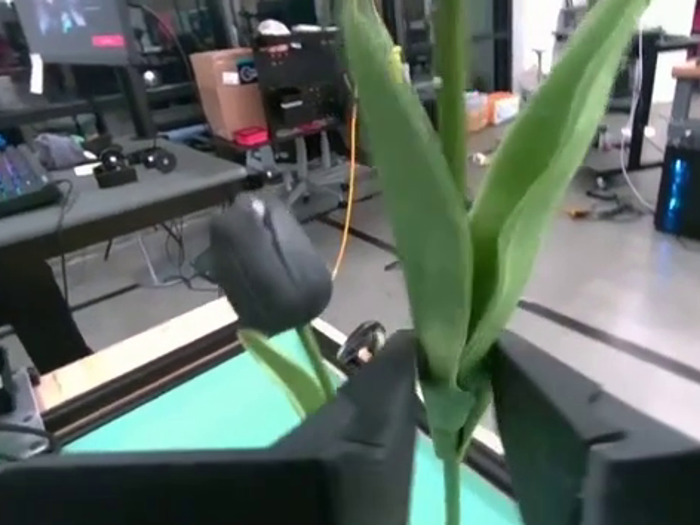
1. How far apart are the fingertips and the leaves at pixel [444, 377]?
0.010 metres.
